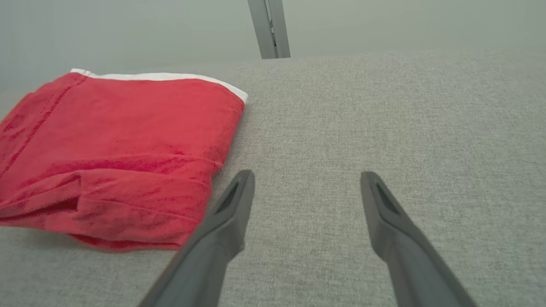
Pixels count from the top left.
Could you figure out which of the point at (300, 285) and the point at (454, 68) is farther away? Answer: point at (454, 68)
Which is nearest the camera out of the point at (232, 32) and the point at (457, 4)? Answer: point at (457, 4)
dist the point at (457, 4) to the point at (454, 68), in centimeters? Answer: 37.7
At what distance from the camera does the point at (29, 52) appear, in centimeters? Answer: 82.0
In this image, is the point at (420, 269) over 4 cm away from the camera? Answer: Yes.
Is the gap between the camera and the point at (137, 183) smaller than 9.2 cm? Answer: No.
